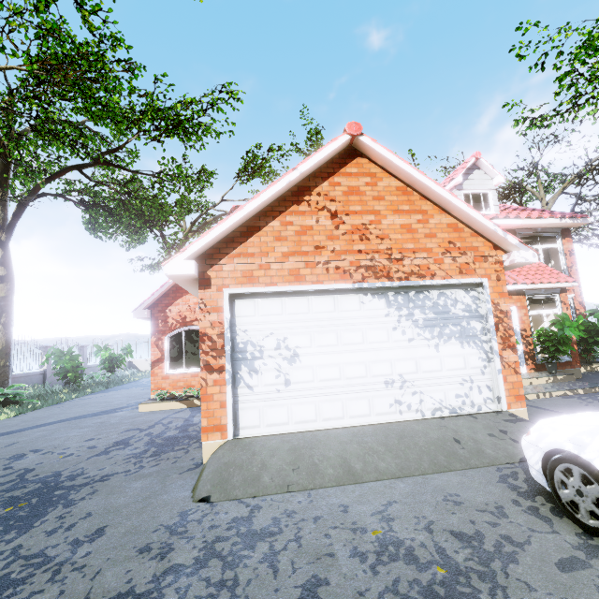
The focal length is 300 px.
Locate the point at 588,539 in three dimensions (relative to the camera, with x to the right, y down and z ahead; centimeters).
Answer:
(255, 212, 264)

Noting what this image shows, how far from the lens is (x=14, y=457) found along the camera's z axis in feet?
19.3

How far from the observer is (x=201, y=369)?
5.12 meters

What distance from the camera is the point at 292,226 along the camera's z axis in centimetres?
568

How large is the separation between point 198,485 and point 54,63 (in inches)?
609

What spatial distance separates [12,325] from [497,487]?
16.6m

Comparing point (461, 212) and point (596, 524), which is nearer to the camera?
point (596, 524)

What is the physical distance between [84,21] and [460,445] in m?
13.2

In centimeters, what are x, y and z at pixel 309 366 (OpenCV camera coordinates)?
(18, 122, 545)

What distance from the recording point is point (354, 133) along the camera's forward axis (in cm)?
572

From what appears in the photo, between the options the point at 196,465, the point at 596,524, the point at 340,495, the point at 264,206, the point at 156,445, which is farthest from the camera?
the point at 156,445

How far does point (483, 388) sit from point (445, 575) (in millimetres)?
4221

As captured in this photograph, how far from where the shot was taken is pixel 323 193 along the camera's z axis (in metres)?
5.86

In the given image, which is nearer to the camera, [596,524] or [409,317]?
[596,524]

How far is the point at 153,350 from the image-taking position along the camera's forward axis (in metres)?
10.7

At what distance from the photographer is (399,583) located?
231cm

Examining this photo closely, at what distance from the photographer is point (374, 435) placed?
16.2 feet

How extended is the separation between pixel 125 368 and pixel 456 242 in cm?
2646

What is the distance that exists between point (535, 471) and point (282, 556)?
2.85 m

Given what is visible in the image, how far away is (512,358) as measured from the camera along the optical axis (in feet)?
19.2

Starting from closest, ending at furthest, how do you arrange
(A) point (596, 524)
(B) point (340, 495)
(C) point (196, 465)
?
(A) point (596, 524)
(B) point (340, 495)
(C) point (196, 465)

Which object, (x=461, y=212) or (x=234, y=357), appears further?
(x=461, y=212)

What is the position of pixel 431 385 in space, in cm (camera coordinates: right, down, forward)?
(251, 162, 568)
